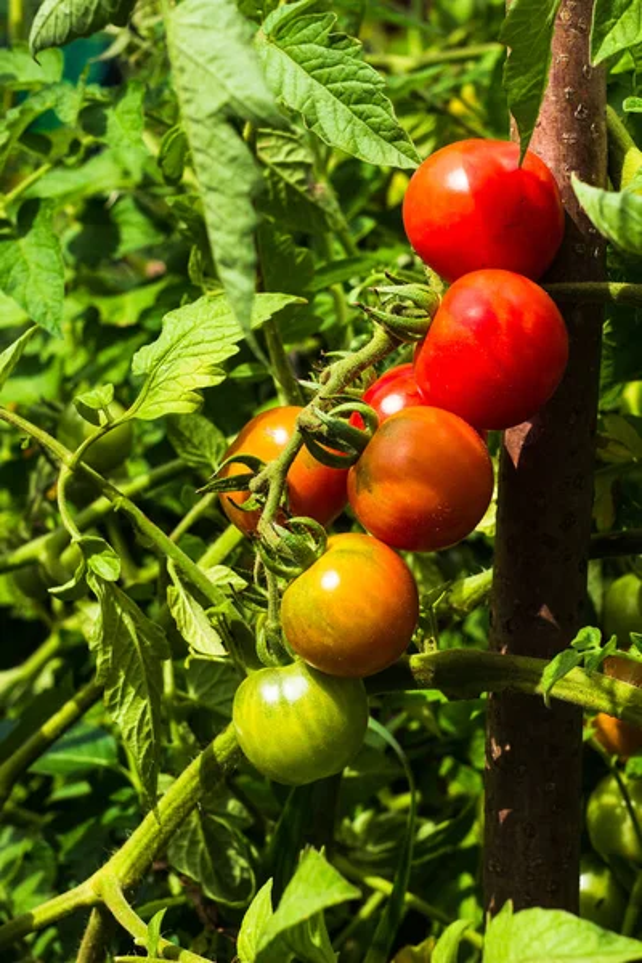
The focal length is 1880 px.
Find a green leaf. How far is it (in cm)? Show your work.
Position in the image: (130, 676)
Endpoints: (111, 583), (153, 803)
Apparent size = sqrt((153 - 111)**2 + (803 - 583)**2) = 224 px
Real size ~ 8.8 cm
Depth = focal length * real size / apparent size = 1880 * 8.8 / 224 = 73.9 cm
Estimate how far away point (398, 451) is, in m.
0.693
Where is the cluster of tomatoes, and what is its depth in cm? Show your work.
Position in the image: (410, 453)
Endpoints: (275, 776), (530, 154)
Apparent size = sqrt((530 - 275)**2 + (776 - 154)**2) = 672 px
Real size ~ 25.0 cm
Depth = focal length * real size / apparent size = 1880 * 25.0 / 672 = 69.9 cm
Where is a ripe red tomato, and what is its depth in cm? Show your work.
Position in the image: (493, 350)
Endpoints: (461, 416), (528, 281)
Apparent size = sqrt((528 - 461)**2 + (416 - 281)**2) = 151 px
Real size ~ 5.6 cm
Depth = focal length * real size / apparent size = 1880 * 5.6 / 151 = 69.7 cm
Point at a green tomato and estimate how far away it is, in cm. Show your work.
Position in the image: (299, 723)
Endpoints: (233, 719), (366, 726)
Apparent size = sqrt((366 - 233)**2 + (726 - 719)**2) = 133 px
Real size ~ 5.0 cm
Depth = focal length * real size / apparent size = 1880 * 5.0 / 133 = 70.7 cm
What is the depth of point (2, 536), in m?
1.109
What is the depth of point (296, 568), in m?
0.708
